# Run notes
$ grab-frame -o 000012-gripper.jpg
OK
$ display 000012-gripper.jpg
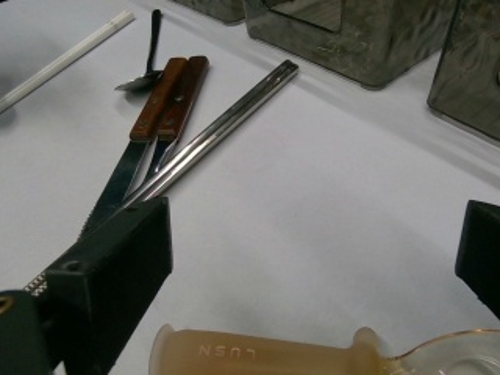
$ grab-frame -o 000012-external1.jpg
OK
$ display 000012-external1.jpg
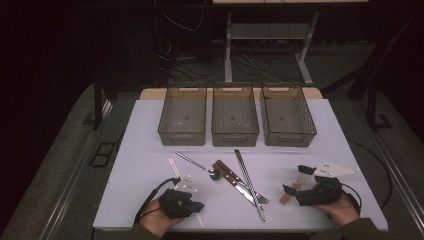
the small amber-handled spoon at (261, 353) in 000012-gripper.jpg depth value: 11.5 centimeters
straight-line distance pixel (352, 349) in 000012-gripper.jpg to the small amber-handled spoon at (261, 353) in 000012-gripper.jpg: 3.2 centimeters
